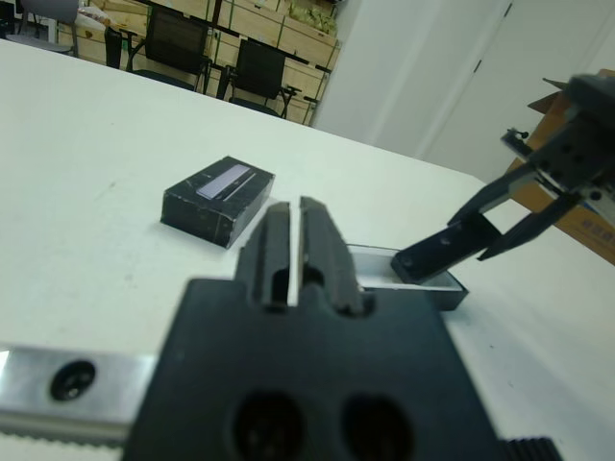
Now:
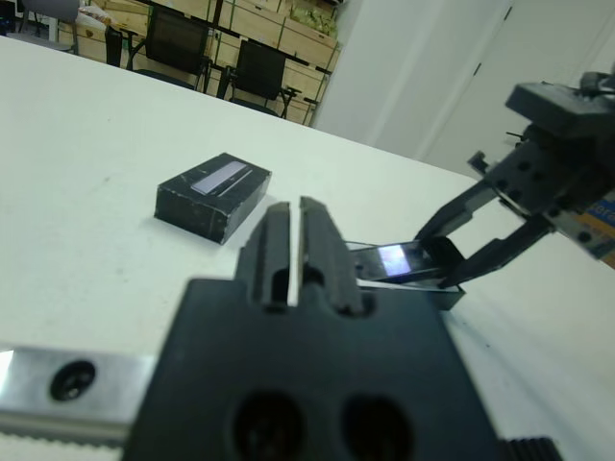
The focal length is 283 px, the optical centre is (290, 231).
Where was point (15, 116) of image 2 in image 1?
[19, 121]
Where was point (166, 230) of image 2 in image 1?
[173, 234]
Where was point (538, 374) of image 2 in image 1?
[541, 374]
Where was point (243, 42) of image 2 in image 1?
[243, 41]
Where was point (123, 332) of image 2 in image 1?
[133, 339]
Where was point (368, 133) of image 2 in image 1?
[368, 131]
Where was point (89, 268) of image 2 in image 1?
[98, 274]
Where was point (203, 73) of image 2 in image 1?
[202, 73]
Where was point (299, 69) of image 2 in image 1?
[299, 68]
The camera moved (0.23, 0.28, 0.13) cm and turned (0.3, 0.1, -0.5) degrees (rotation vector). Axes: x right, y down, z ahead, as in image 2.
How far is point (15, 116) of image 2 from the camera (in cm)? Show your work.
Same point in image 1: (19, 121)
Lens distortion: too large to triangulate
Depth ≈ 20.6 cm
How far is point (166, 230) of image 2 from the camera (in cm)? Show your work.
Same point in image 1: (173, 234)
Lens distortion: small
With the camera's turn undone = (173, 234) rotated by (-0.3, -0.1, 0.5) degrees = (172, 234)
Disparity in x = 172 − 166 = 6 px, too small to triangulate
Depth ≈ 15.1 cm
